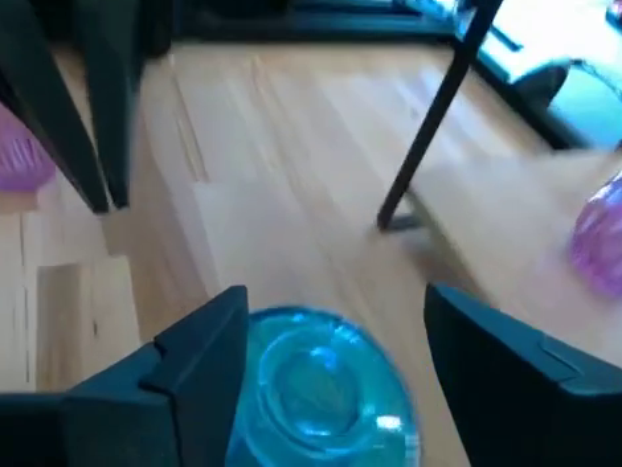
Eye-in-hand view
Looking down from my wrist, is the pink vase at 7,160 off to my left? yes
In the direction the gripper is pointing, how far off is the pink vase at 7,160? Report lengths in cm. For the fingertips to be even with the pink vase at 7,160, the arm must advance 14.2 cm.
